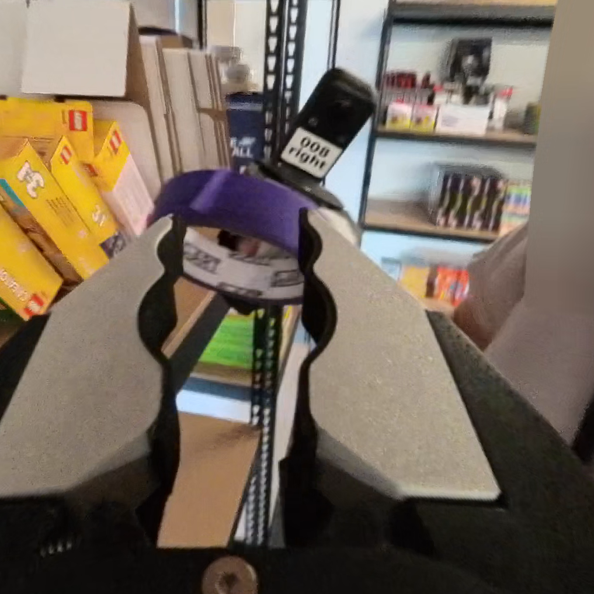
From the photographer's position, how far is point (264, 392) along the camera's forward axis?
1.066 m

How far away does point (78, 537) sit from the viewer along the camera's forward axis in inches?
2.61

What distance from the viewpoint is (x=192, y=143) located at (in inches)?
25.51

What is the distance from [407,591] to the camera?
2.13 inches

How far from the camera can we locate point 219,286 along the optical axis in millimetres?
224

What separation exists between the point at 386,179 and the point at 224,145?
258.4 centimetres

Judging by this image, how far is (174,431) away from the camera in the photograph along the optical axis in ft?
0.256

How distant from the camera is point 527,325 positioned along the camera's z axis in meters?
0.361

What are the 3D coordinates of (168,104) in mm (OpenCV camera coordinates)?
(-162, -237, 540)

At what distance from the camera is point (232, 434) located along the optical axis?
1.072 m

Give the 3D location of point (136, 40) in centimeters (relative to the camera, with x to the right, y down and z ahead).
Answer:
(-16.9, -26.4, 44.4)

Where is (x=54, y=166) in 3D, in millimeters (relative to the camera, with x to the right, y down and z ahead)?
(-230, -123, 404)

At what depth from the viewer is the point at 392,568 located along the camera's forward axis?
5.6 centimetres
